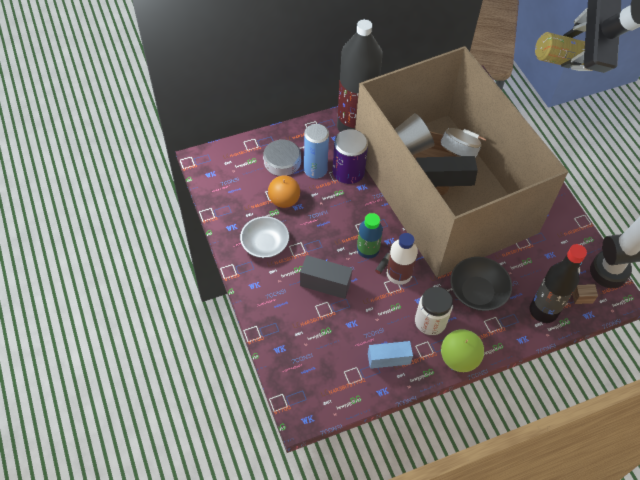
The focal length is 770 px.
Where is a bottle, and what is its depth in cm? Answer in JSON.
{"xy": [558, 286], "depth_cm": 145.4}
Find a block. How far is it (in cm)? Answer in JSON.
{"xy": [390, 354], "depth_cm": 148.2}
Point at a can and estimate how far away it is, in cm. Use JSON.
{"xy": [350, 156], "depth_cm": 166.1}
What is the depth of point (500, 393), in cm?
242.2
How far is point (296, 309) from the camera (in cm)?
157.6
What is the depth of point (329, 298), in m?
1.591
